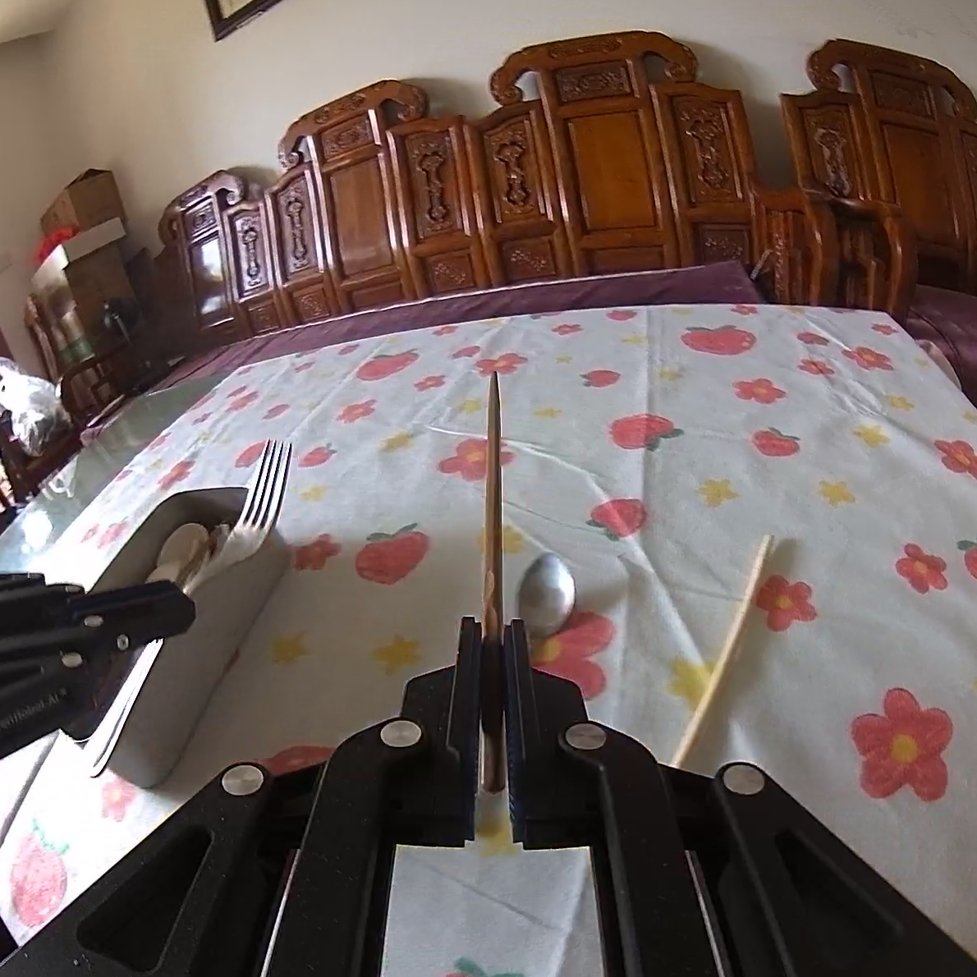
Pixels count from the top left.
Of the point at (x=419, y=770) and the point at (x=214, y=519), the point at (x=214, y=519) is lower.
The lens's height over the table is 20.2 centimetres.
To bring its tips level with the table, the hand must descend 9.4 centimetres.
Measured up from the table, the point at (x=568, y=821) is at 12.2 centimetres.
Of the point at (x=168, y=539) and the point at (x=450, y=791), the point at (x=168, y=539) is lower.
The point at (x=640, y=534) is 0.0 centimetres above the table.
